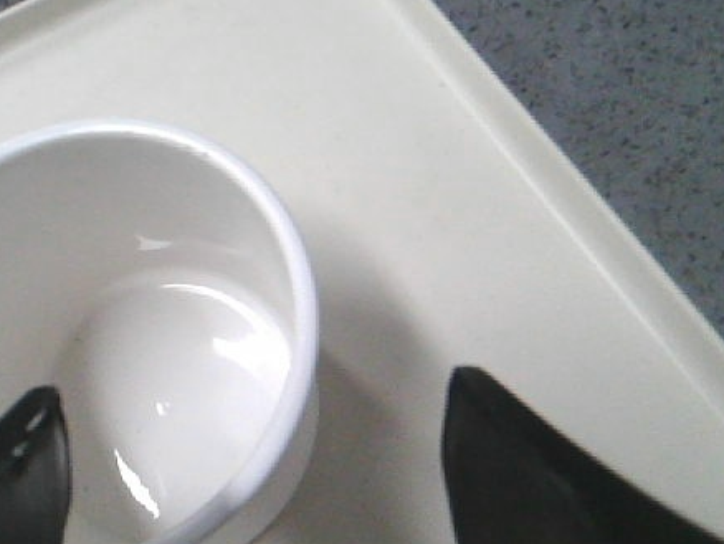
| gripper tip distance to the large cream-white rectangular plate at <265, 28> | 0.206 meters |
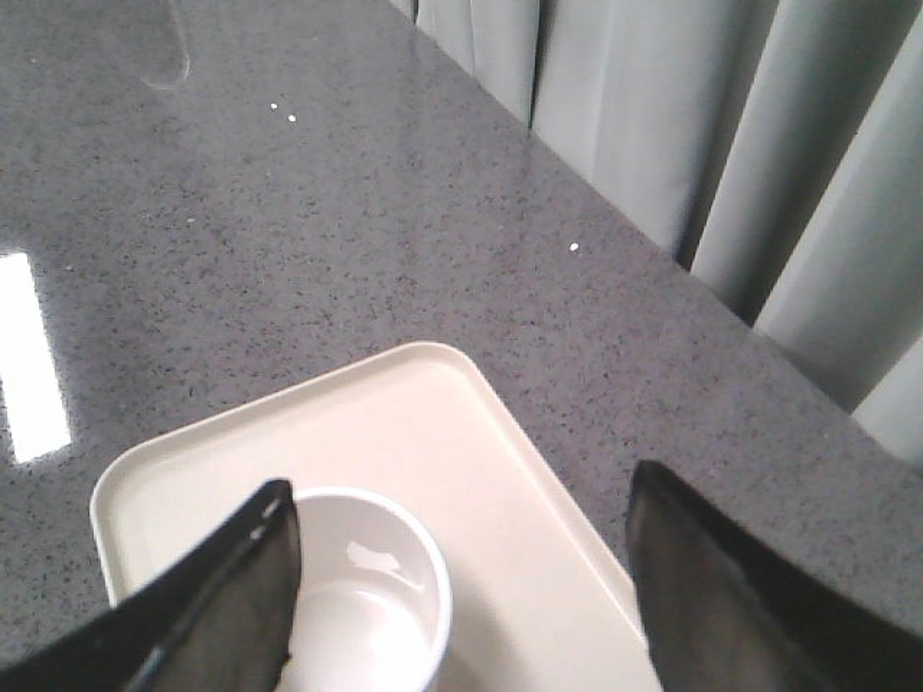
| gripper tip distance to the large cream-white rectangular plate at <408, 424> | 0.304 meters |
